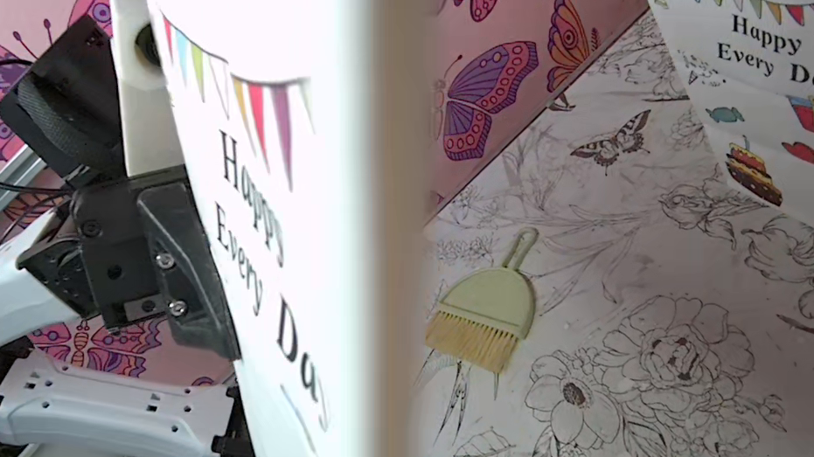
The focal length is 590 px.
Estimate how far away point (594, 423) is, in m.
0.467
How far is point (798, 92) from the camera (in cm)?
35.6
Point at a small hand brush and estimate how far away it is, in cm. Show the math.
Position in the image: (486, 310)
Opposite edges: (463, 360), (526, 228)
Size in pixels = √((526 − 463)² + (360 − 228)²) = 146 px
Actual size ≈ 15.6 cm
Depth = focal length × actual size ÷ size in pixels = 590 × 15.6 ÷ 146 = 63.0 cm
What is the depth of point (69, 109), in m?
0.294
